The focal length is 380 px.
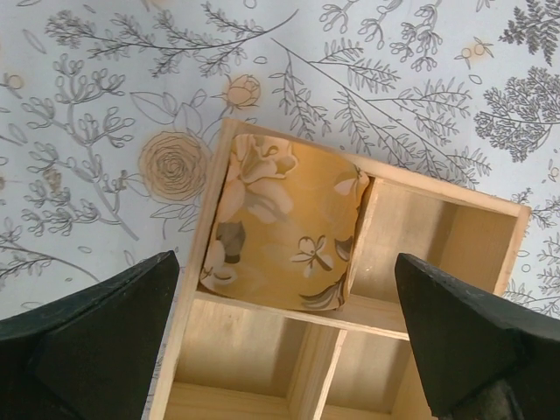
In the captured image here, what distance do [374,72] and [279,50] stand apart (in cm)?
5.7

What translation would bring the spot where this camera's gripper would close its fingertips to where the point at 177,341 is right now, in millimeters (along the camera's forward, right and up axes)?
(21, -48, -39)

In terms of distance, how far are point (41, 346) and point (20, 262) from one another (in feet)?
0.555

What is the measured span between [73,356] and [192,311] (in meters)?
0.147

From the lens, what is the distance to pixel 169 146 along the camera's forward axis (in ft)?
0.689

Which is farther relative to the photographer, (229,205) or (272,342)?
(272,342)

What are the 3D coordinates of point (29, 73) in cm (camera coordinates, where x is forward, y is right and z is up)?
(19.6, -12.9, 7.0)

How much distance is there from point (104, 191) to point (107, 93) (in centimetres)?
5.2

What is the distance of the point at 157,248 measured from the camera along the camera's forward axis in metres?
0.217

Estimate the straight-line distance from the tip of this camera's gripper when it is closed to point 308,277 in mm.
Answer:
13

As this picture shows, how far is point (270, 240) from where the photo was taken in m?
0.149

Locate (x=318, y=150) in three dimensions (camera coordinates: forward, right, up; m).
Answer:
(0.148, 0.015, 0.023)

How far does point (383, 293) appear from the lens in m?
0.239

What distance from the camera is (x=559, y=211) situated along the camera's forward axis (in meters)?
0.249

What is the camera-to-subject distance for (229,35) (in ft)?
0.677

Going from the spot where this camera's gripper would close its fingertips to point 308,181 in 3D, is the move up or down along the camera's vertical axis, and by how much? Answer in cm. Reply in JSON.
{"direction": "up", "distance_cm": 3.1}

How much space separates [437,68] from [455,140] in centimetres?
4.5

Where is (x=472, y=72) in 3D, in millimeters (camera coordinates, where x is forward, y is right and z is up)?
(228, 118, 85)

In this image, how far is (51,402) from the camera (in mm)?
73

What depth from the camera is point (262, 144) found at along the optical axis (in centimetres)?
14.5

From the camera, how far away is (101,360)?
9.2 centimetres

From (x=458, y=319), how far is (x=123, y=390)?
92 mm

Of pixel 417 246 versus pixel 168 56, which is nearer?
pixel 168 56

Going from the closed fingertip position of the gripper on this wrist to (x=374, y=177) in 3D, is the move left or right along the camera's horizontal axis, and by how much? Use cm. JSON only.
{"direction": "right", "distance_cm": 4.2}

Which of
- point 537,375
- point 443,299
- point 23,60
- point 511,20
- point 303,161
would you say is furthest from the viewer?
point 511,20

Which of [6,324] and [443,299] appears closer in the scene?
[6,324]

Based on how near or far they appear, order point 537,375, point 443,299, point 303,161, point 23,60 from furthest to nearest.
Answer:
point 23,60 > point 303,161 > point 443,299 > point 537,375
